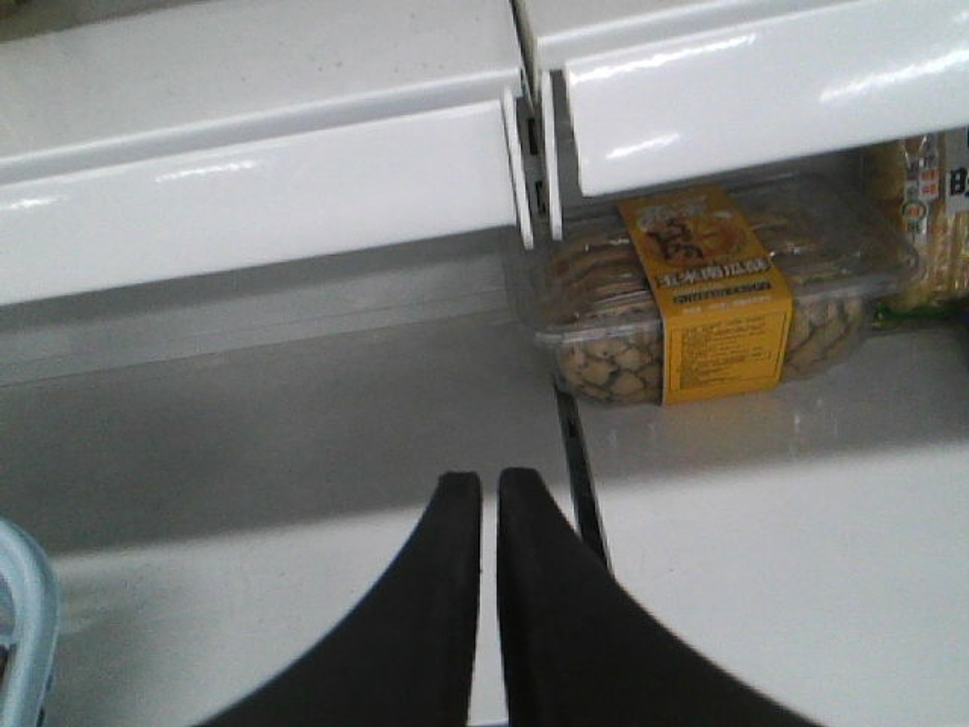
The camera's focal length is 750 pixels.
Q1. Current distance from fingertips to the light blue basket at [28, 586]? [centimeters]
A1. I estimate 25.8 cm.

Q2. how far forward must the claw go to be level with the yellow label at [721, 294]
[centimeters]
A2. I'd say 31.1 cm.

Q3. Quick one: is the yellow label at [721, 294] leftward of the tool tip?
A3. Nope

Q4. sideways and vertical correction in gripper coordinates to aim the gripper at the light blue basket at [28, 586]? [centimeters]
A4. You'd move 17.7 cm left and 12.5 cm down.

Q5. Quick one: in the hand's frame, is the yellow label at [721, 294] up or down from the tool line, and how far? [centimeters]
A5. It's 6.1 cm down in the gripper's frame.

